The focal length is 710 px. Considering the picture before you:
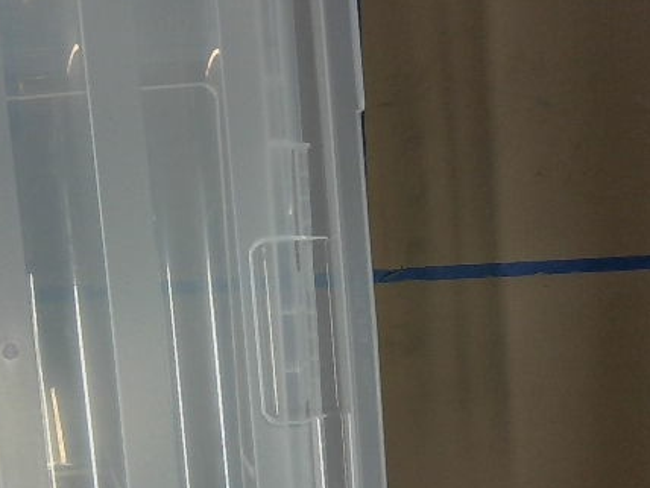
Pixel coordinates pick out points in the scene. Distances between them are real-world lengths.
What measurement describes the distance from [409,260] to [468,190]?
2.51 inches

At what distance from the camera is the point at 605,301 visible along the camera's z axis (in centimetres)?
51.8

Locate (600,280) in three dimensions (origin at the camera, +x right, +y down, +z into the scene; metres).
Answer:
(0.195, 0.026, 0.517)

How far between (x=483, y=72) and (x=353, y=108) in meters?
0.210

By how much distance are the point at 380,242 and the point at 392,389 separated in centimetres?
10.7

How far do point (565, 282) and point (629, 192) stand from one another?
7.6 cm

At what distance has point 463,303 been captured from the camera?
51.2cm

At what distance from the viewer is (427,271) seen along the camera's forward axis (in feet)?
1.670

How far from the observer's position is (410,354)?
511mm

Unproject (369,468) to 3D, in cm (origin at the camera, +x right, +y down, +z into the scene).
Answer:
(2.1, 10.7, 33.3)

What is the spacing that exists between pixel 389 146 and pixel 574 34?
0.484 ft

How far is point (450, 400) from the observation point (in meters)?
0.515

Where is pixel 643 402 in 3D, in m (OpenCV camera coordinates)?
(0.228, 0.114, 0.523)

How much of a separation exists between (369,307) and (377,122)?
0.204 m

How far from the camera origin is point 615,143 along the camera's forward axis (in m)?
0.512

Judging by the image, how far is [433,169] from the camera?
50.6 centimetres

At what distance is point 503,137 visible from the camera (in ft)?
1.666

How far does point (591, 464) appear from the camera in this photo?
523mm
